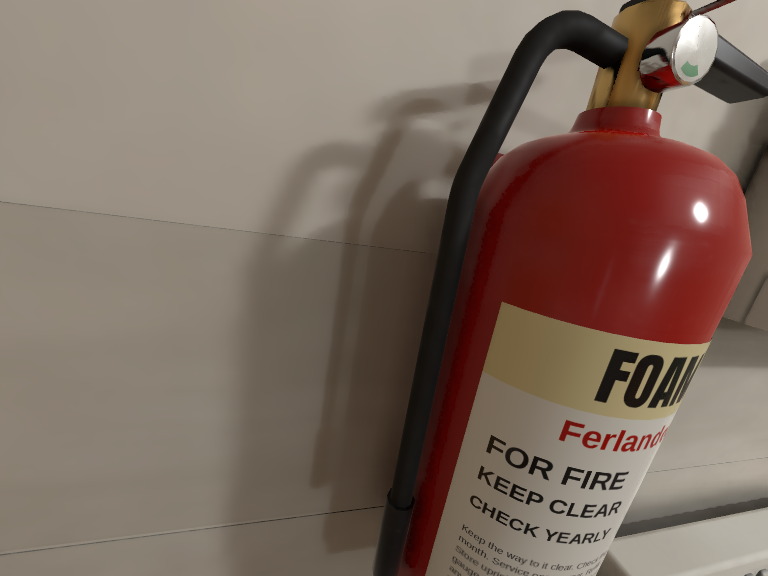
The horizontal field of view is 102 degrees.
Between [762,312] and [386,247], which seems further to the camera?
[762,312]

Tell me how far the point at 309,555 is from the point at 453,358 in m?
0.338

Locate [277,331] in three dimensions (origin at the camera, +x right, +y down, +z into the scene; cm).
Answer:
(-9.1, 3.7, 26.8)

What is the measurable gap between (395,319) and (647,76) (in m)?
0.226

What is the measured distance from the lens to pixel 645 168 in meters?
0.131

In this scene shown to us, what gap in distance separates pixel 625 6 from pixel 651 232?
0.440 feet

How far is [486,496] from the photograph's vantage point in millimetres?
177

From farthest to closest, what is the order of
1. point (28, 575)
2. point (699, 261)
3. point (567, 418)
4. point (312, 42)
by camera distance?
point (28, 575) > point (312, 42) > point (567, 418) > point (699, 261)

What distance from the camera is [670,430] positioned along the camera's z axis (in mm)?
468

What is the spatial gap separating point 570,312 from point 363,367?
200 millimetres

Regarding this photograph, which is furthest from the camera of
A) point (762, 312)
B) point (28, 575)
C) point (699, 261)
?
point (762, 312)

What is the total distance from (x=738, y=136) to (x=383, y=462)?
0.511 m

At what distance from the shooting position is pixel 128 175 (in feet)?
0.688

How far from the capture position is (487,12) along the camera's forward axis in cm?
23.4

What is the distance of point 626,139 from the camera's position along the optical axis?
0.140 meters

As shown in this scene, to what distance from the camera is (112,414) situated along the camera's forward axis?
0.255 m

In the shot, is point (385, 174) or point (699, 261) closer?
point (699, 261)

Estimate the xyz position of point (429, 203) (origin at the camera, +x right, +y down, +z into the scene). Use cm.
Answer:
(3.9, -7.2, 26.8)

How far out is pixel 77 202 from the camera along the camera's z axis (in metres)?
0.207

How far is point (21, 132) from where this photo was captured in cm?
19.0

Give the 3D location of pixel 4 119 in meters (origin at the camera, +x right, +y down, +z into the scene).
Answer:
(-0.225, -0.100, 0.186)

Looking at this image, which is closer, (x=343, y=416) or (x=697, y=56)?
(x=697, y=56)

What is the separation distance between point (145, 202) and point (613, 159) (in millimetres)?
276
